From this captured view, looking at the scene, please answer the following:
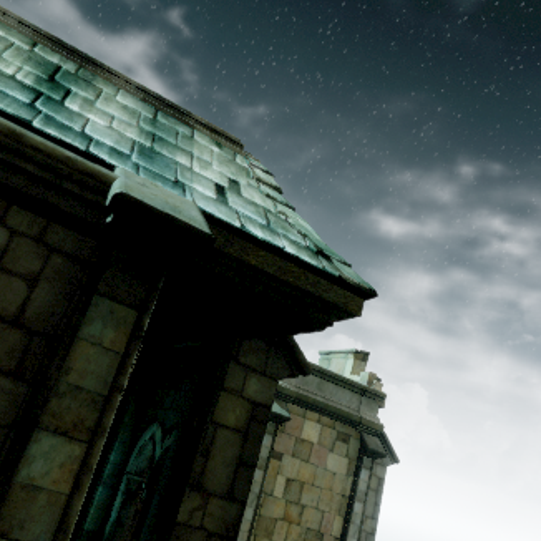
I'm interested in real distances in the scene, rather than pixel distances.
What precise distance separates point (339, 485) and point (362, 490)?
79 cm

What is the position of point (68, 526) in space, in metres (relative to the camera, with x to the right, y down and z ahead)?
(-1.21, 1.51, 3.23)

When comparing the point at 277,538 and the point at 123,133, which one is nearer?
the point at 123,133

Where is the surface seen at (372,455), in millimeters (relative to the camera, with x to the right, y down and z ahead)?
(3149, 5717, 17410)

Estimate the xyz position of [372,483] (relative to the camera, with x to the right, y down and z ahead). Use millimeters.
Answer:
(3179, 6669, 17663)

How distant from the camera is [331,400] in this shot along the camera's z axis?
17381mm

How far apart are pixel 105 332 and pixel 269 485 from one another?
13.7m

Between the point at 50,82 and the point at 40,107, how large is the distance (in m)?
0.65

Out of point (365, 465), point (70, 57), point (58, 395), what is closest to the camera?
point (58, 395)

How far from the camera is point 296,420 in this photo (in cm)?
1672

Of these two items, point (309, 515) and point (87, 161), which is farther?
point (309, 515)

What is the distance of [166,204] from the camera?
364 cm

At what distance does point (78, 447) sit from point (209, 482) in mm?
2984

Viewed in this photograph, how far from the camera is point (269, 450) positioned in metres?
16.0

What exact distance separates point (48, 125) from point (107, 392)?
6.69 ft

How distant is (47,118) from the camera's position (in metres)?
4.00

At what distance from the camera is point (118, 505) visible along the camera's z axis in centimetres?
833

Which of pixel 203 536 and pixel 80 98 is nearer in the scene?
pixel 80 98

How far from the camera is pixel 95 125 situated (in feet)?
14.6

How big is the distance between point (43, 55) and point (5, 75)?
0.76 m

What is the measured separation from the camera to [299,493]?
645 inches

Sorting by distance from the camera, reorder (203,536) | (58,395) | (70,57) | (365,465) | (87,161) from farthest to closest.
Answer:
(365,465) → (203,536) → (70,57) → (87,161) → (58,395)

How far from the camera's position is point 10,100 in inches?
153
